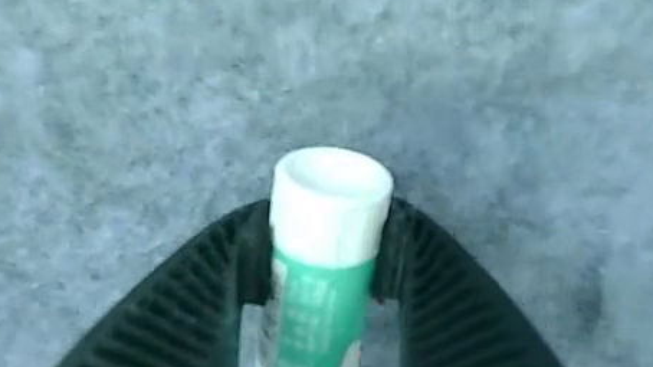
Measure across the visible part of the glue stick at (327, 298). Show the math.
True span ≈ 1.7 cm
Edge pixels: (272, 293), (366, 303)
Apparent span = √((366 - 272)² + (303 - 293)²) = 95 px
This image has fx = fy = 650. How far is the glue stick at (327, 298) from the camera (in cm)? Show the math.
Distance from the camera = focal length · true span / apparent span = 650 · 1.7 / 95 = 11.6 cm
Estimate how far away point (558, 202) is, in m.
0.147
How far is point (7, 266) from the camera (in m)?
0.167
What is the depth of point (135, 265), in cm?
16.1
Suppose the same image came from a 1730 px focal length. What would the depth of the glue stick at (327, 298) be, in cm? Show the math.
Distance from the camera = focal length · true span / apparent span = 1730 · 1.7 / 95 = 31.0 cm
